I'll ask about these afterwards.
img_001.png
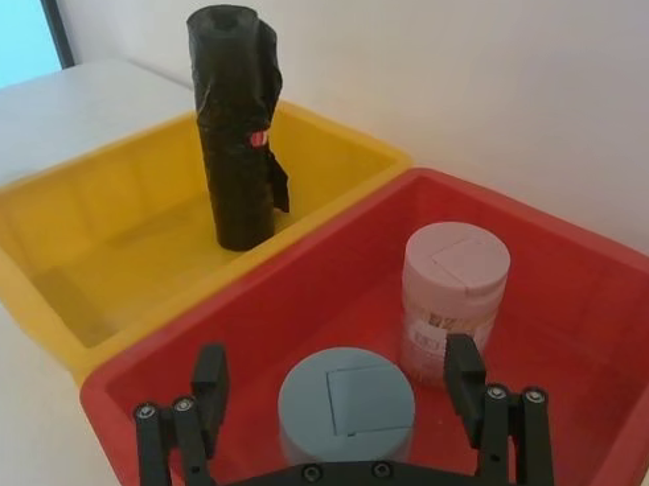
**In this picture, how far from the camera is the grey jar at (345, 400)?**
183 millimeters.

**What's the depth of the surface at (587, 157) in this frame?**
336 millimeters.

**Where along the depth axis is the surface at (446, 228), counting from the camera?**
258 millimeters.

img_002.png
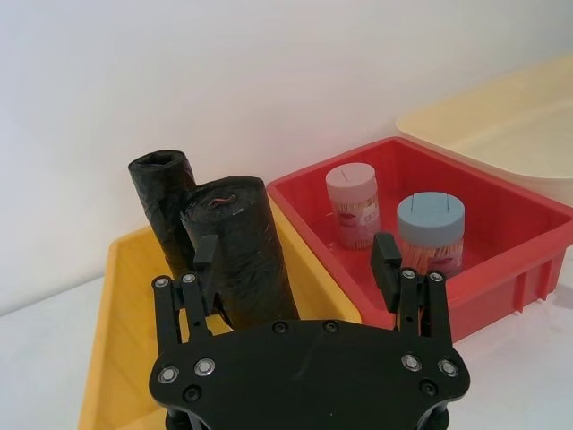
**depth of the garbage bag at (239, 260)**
197 millimeters.

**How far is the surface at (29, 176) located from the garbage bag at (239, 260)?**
353 millimeters.

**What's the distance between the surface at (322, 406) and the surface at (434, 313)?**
67 millimeters.

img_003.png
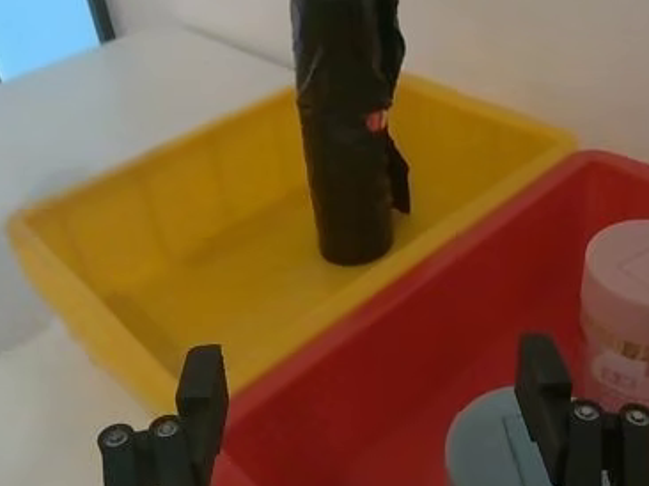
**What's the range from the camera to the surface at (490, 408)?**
204 millimeters.

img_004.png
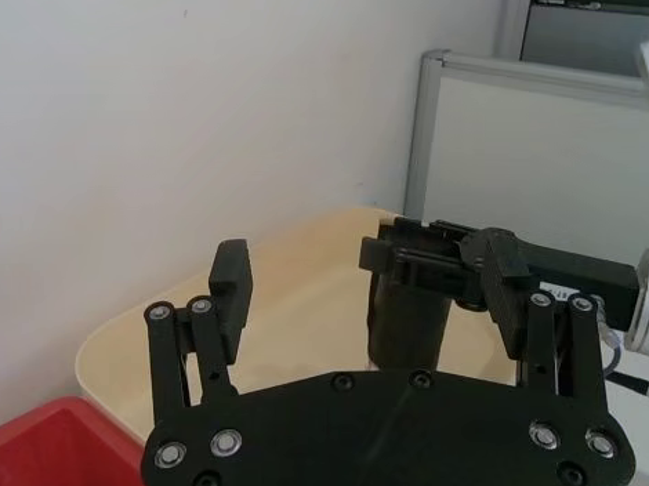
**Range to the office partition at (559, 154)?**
653 millimeters.

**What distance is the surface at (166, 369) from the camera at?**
145 millimeters.

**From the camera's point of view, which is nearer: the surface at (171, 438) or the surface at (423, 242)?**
The surface at (171, 438).

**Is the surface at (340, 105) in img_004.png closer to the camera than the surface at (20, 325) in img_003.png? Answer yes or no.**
No.

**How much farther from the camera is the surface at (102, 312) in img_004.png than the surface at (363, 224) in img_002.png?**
67 millimeters.

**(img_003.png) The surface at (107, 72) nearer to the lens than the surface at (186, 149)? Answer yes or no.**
No.

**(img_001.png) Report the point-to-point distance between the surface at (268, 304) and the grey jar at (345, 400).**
92 millimeters.

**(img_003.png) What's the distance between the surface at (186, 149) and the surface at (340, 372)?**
181 millimeters.

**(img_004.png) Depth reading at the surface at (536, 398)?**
119 millimeters.

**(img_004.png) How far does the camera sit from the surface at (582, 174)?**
647 millimeters.

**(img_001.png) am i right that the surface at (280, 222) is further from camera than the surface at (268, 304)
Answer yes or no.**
Yes.

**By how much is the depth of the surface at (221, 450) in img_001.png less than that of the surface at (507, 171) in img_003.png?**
113 millimeters.

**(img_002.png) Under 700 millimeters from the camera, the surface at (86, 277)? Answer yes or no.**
Yes.

